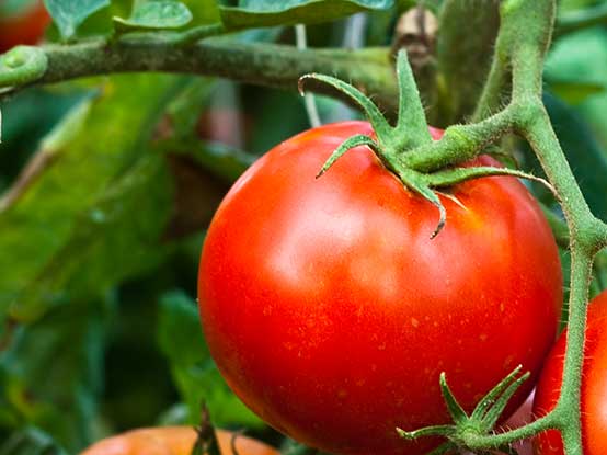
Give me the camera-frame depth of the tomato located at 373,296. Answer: 39.6 centimeters
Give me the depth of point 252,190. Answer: 41.3 centimeters
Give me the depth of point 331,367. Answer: 40.1 centimeters
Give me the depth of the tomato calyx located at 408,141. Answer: 40.7 centimeters
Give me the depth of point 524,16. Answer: 43.9 centimeters
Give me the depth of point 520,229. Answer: 41.2 centimeters
